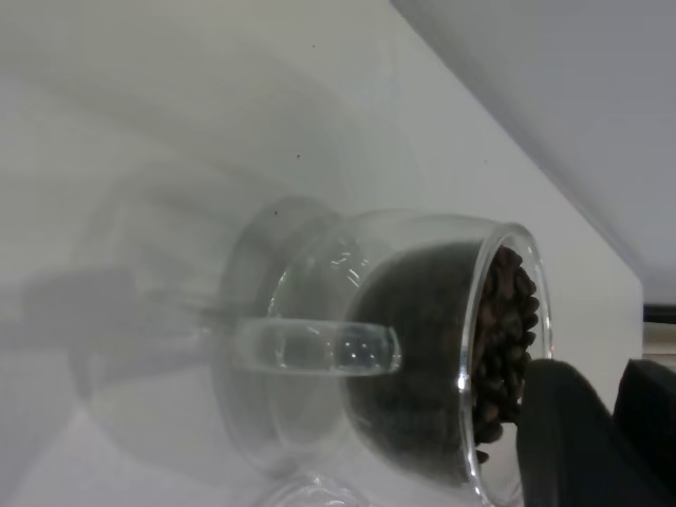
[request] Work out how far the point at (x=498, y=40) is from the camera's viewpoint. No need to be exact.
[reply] It's 0.36 m away.
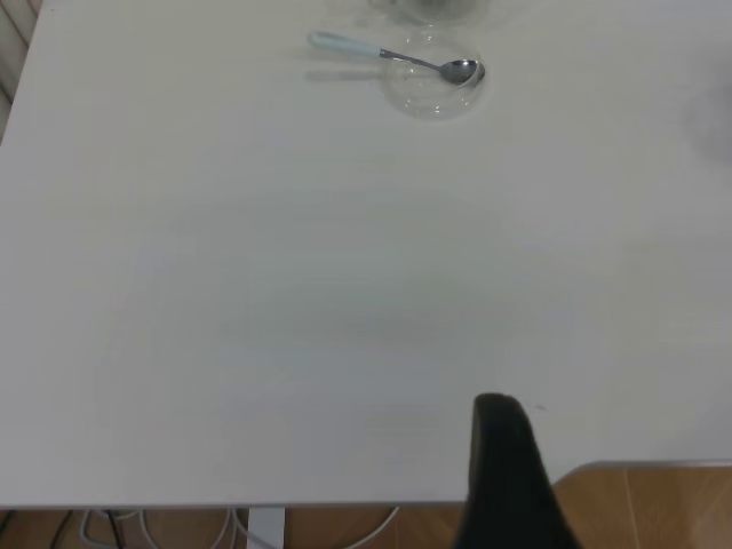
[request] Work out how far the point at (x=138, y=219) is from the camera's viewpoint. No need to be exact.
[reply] It's 0.54 m away.
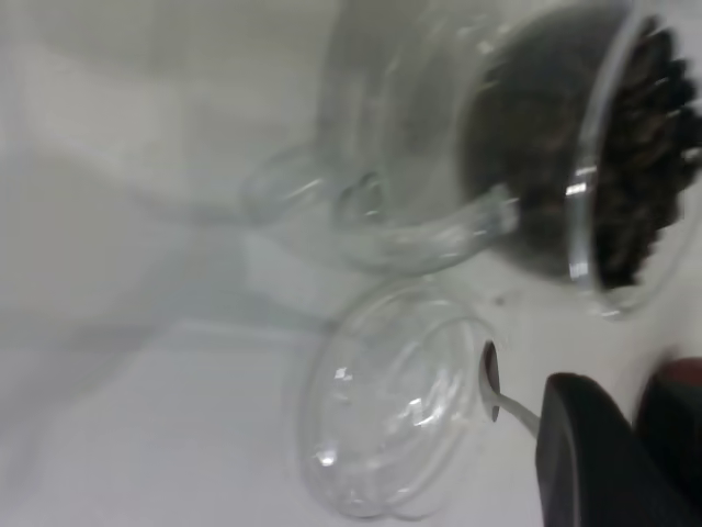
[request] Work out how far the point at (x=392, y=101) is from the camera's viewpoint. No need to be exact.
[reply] It's 0.22 m away.
